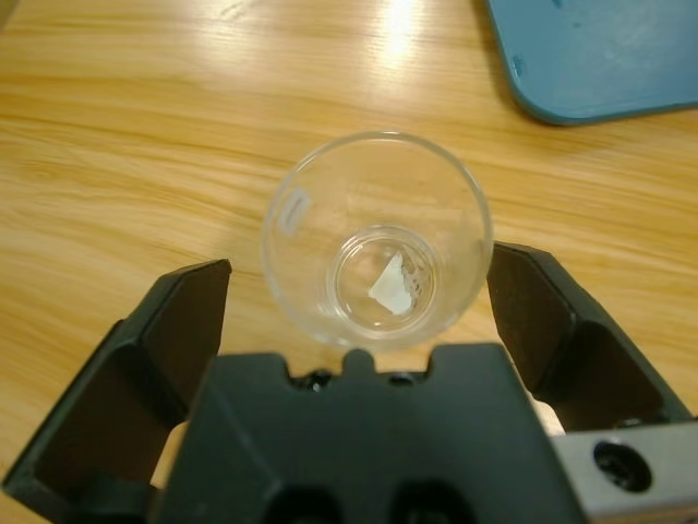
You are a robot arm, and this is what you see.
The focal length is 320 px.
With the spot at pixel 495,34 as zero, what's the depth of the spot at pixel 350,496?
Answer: -6.2 inches.
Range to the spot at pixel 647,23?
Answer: 7.3 inches.
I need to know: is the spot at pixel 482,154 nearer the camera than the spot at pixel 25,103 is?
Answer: Yep.
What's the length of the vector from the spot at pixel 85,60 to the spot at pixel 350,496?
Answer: 14.4 inches.
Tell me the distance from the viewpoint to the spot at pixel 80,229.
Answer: 8.7 inches.
